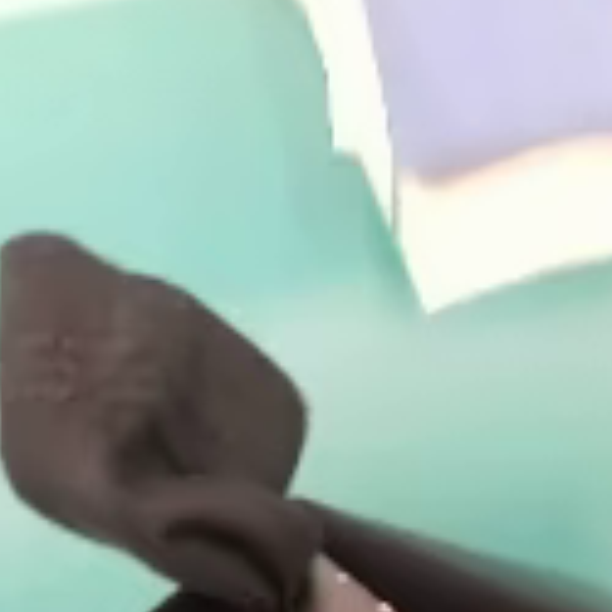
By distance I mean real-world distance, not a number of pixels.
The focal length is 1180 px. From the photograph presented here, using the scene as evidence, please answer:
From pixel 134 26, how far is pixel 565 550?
0.53m

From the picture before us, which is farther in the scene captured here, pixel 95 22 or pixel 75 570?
pixel 95 22

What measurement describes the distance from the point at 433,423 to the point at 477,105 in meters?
0.22

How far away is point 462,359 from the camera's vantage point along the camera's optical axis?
735mm

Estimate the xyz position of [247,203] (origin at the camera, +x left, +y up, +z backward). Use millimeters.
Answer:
(40, 70, -808)

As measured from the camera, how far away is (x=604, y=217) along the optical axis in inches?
31.60

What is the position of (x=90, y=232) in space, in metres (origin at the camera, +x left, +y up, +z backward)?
(0.146, 0.050, -0.799)

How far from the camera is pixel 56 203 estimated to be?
81.6cm

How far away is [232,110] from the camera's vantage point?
2.820 feet

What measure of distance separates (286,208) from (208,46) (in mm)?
178

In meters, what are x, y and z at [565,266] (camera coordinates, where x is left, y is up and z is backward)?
(-0.172, 0.026, -0.785)

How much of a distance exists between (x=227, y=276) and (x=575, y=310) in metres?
0.23

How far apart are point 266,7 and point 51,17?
6.67 inches

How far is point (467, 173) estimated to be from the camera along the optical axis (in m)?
0.79

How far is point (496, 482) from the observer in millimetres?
684

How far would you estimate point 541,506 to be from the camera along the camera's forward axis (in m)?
0.67

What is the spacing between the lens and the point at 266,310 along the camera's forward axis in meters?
0.76

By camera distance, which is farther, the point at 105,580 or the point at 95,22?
the point at 95,22

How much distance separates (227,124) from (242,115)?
1.4 cm

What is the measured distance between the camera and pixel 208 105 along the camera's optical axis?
0.86 meters
